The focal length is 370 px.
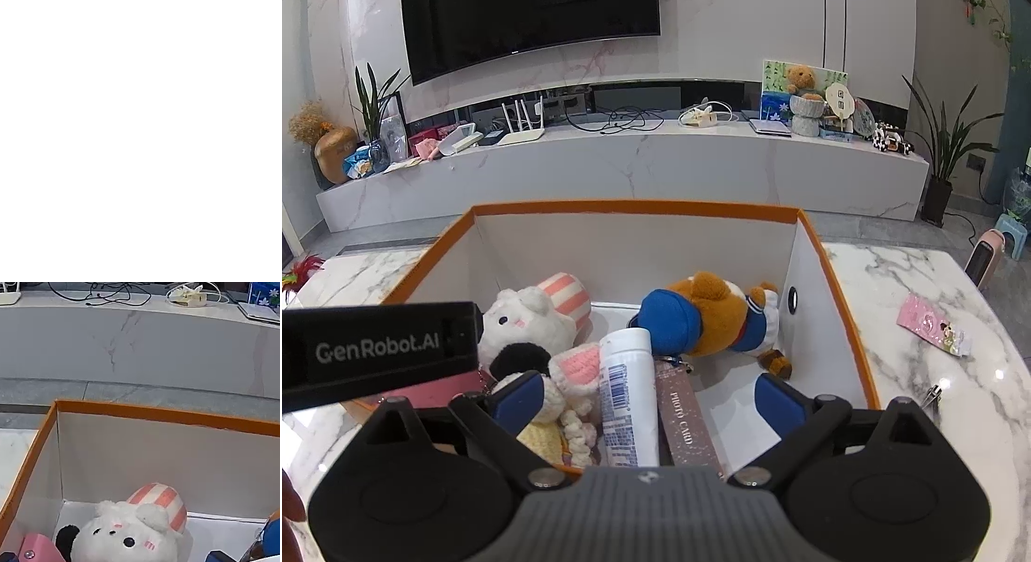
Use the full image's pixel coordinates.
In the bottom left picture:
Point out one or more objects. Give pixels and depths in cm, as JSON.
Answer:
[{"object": "striped hat", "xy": [163, 500], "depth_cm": 28.1}, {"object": "orange-rimmed white box", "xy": [212, 424], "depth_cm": 29.3}]

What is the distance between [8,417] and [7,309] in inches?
17.41

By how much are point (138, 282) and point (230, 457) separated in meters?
1.43

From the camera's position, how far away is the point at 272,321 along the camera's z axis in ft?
4.35

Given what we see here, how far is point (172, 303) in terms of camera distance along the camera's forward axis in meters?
1.42

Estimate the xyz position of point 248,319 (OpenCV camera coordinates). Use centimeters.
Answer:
(41.1, -39.2, 132.3)

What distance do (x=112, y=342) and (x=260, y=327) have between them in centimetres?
56.7

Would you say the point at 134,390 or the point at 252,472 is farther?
the point at 134,390

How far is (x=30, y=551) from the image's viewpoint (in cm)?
20.9

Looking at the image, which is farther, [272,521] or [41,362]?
[41,362]

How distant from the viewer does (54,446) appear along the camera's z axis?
0.29 m

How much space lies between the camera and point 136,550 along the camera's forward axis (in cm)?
23.0

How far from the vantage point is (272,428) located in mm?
291

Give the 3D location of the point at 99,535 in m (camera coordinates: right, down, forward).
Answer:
(-0.027, 0.077, 0.240)

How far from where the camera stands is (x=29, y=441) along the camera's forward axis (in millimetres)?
431

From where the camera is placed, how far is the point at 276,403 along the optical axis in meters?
1.46

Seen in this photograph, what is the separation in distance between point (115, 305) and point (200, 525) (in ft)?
3.85

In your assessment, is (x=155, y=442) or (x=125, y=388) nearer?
(x=155, y=442)
